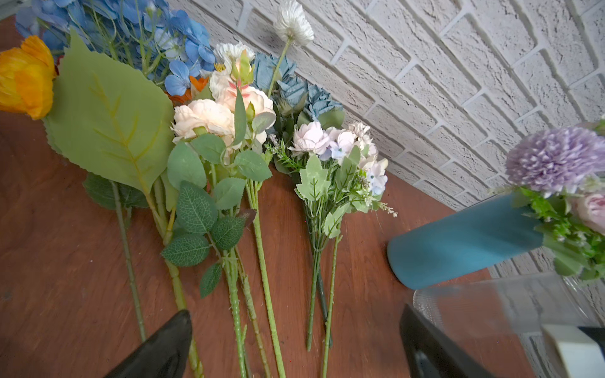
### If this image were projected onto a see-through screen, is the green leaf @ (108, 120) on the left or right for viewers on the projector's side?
Left

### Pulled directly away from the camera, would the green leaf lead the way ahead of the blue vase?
No

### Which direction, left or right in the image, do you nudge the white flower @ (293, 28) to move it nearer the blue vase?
Right

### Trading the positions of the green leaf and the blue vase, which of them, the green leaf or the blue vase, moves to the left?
The blue vase

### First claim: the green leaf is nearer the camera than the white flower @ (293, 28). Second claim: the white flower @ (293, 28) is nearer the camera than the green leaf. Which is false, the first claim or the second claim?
The second claim

